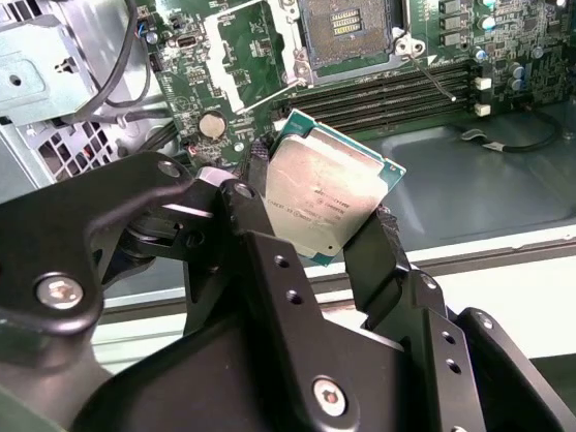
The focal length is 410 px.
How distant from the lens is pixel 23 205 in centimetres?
7.3

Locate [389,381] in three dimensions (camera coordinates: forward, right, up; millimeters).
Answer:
(82, 20, -33)

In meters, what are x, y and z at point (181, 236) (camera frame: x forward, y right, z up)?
(0.108, -0.028, -0.005)

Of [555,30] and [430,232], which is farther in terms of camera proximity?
[555,30]

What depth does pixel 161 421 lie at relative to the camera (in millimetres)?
55

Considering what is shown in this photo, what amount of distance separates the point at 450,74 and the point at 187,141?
0.676 feet

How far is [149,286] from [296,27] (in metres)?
0.19

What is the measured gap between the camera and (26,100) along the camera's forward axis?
0.23m

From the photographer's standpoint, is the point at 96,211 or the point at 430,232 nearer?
the point at 96,211

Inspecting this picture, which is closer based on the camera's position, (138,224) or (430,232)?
(138,224)

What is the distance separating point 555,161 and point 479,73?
7.9 centimetres

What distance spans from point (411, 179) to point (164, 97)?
0.19 meters

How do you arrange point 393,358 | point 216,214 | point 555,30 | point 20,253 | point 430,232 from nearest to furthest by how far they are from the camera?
point 20,253 < point 393,358 < point 216,214 < point 430,232 < point 555,30

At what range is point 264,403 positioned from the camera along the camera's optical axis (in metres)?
0.07

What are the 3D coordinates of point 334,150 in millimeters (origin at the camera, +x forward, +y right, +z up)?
(143, 16, 23)

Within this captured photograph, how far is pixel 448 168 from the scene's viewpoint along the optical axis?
0.28 meters

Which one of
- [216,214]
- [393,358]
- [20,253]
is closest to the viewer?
[20,253]

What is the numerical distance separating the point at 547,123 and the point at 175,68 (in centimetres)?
26.9

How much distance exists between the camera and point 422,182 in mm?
274

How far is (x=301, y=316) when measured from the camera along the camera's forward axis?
0.08 meters

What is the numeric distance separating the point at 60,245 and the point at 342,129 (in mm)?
275

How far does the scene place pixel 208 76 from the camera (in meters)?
0.30

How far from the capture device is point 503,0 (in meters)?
0.27
